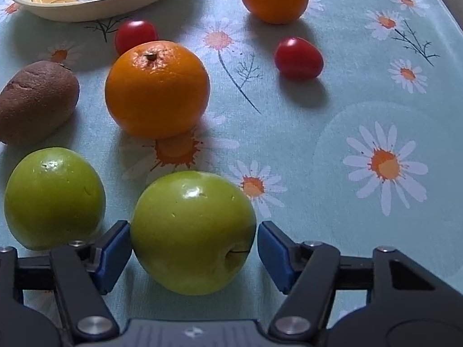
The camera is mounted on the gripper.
<question>What's the tangerine at (157, 83)'s width?</question>
<answer>Somewhere near 2 inches.</answer>
<question>What's the green apple at (194, 221)'s width?</question>
<answer>Somewhere near 2 inches.</answer>
<question>The green apple at (194, 221) and the blue daisy cloth: which of them is farther from the lens?</question>
<answer>The blue daisy cloth is further.</answer>
<question>Please give distance of the green apple at (194, 221) from the tangerine at (157, 83).</question>
<answer>Roughly 3 inches.</answer>
